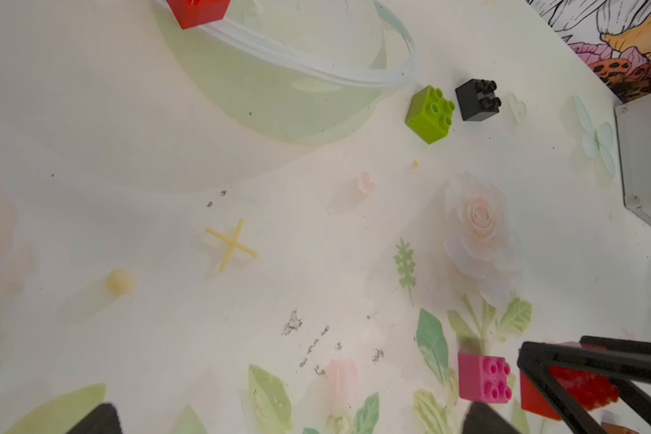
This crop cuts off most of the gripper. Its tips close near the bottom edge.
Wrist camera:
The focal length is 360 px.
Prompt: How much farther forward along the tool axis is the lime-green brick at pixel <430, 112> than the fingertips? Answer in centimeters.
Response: about 23.9 cm

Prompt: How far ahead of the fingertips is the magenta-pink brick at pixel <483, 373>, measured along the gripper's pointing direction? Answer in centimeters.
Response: about 13.2 cm

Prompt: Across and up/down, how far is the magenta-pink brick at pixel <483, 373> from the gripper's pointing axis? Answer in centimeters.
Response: right 14.5 cm / down 13.1 cm

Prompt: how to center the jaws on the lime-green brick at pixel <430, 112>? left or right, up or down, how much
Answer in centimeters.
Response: right 11.2 cm / up 3.3 cm

